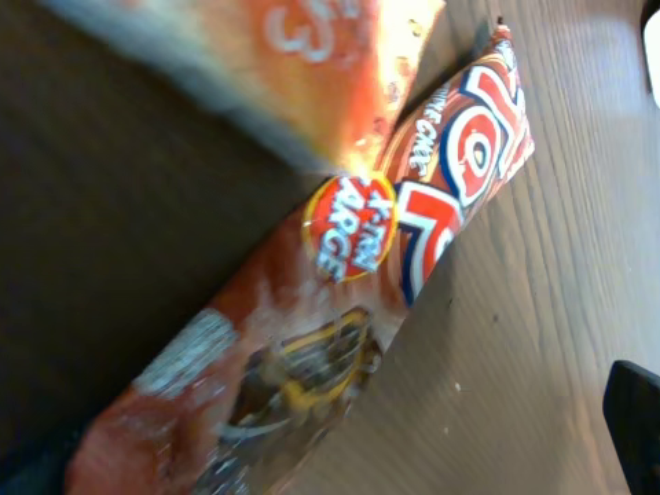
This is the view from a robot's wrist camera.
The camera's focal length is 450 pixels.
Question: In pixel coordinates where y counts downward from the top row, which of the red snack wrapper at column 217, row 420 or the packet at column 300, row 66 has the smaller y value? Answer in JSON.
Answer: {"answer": "the packet"}

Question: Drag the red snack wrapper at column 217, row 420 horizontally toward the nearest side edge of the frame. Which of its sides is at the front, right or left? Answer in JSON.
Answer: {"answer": "left"}

